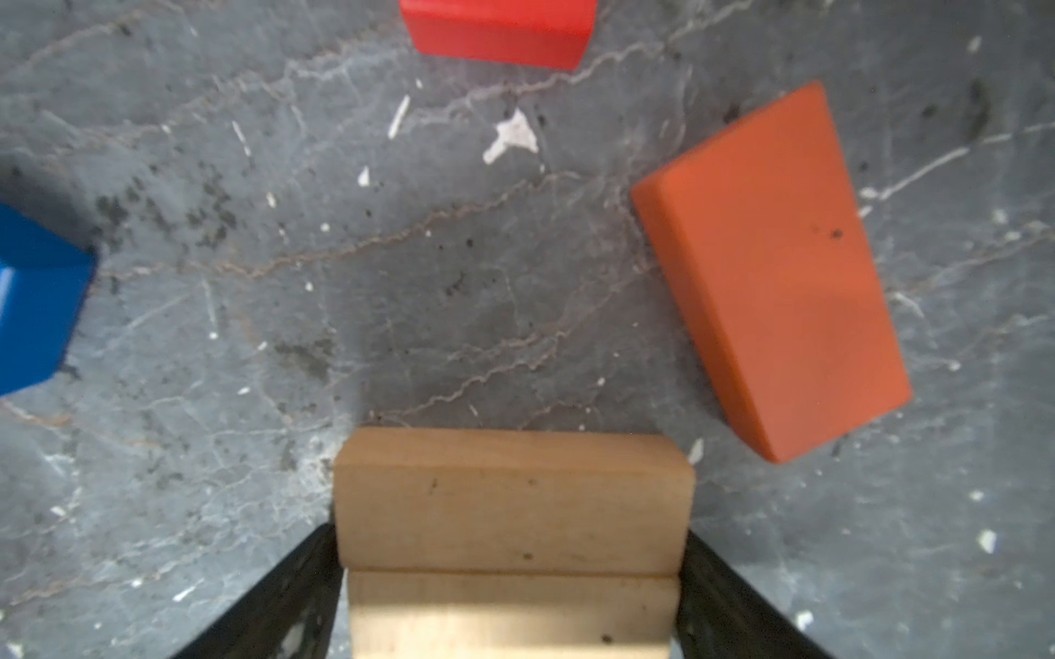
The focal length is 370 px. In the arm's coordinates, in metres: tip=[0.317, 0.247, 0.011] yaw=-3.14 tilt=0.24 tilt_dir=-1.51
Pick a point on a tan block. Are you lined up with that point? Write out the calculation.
Tan block: pixel (445, 500)
Spot straight below the gripper: (500, 541)
Offset right in the image ≈ -0.011 m
Offset up in the image ≈ 0.022 m
Image right, in the arm's axes = (cos(yaw), sin(yaw)) = (cos(-3.14), sin(-3.14)) = (-1.000, -0.002)
Image up, in the arm's axes = (-sin(yaw), cos(yaw)) = (0.002, -1.000)
Move = offset right × image right + offset up × image up = -0.011 × (-1.000, -0.002) + 0.022 × (0.002, -1.000) = (0.011, -0.022) m
Goal = tip + move = (0.317, 0.247) + (0.011, -0.022) = (0.328, 0.225) m
Distance to move = √(0.011² + (-0.022)²) = 0.025 m
Lined up (within 0.02 m)? 0.025 ≥ 0.02, so no
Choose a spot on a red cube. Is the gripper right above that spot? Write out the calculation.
Red cube: pixel (459, 28)
Spot straight below the gripper: (500, 541)
Offset right in the image ≈ -0.007 m
Offset up in the image ≈ 0.102 m
Image right, in the arm's axes = (cos(yaw), sin(yaw)) = (cos(-3.14), sin(-3.14)) = (-1.000, -0.002)
Image up, in the arm's axes = (-sin(yaw), cos(yaw)) = (0.002, -1.000)
Move = offset right × image right + offset up × image up = -0.007 × (-1.000, -0.002) + 0.102 × (0.002, -1.000) = (0.007, -0.102) m
Goal = tip + move = (0.317, 0.247) + (0.007, -0.102) = (0.324, 0.145) m
Distance to move = √(0.007² + (-0.102)²) = 0.102 m
Lined up (within 0.02 m)? 0.102 ≥ 0.02, so no
